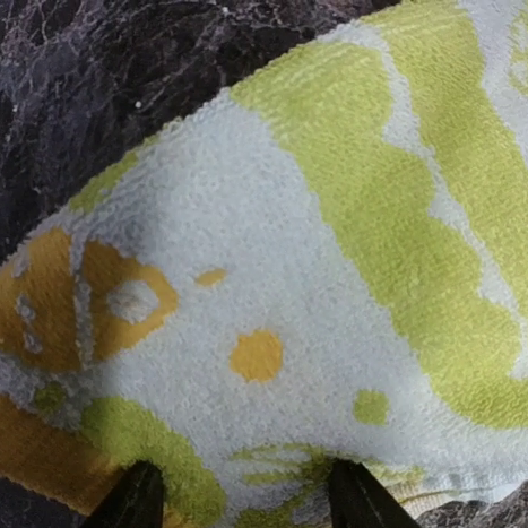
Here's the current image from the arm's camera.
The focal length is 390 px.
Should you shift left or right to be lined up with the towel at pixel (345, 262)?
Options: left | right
right

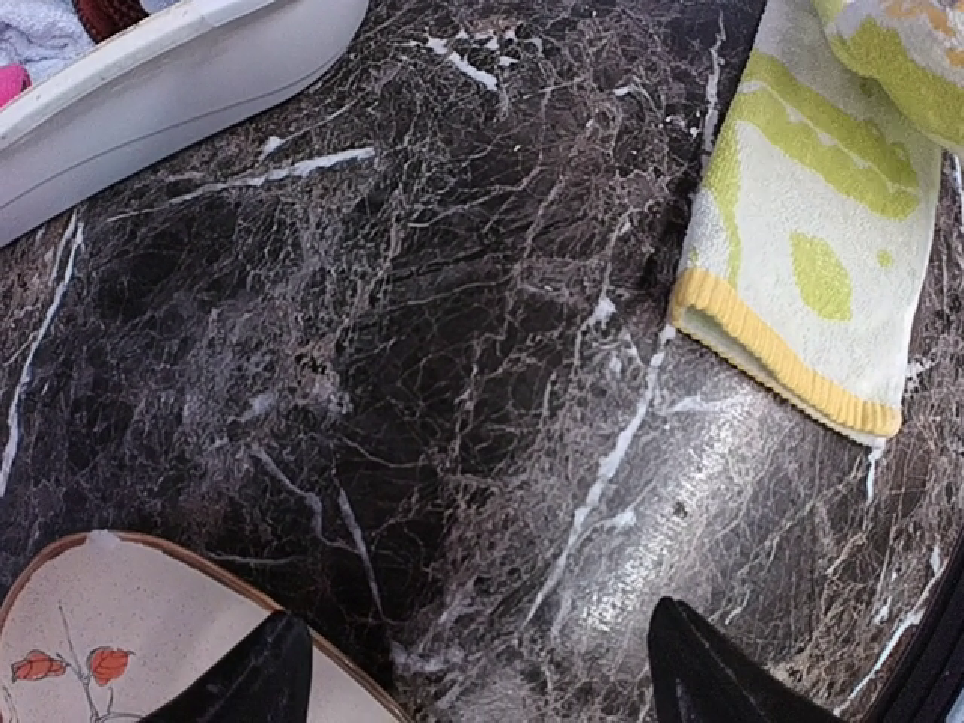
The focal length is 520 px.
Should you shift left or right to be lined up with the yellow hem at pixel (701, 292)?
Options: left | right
right

